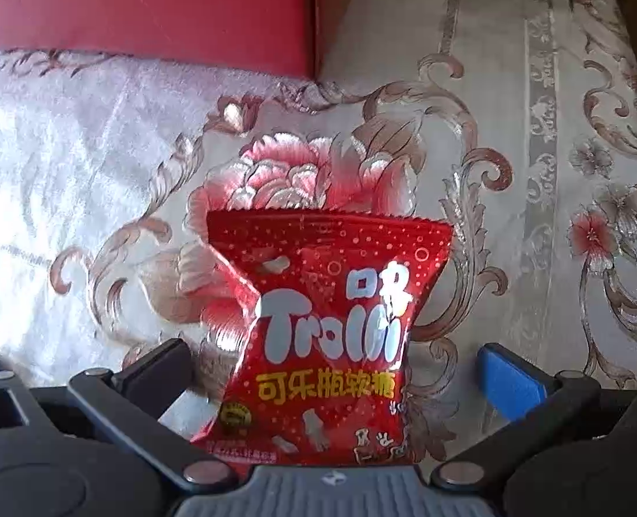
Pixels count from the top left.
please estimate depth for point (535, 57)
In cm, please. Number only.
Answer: 18.3
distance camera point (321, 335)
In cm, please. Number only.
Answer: 11.4
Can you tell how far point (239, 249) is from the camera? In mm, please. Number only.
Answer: 115
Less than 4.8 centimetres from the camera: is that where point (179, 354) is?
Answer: no
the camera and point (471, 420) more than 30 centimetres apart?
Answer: no
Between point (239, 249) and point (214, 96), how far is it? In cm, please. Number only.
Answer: 10.0
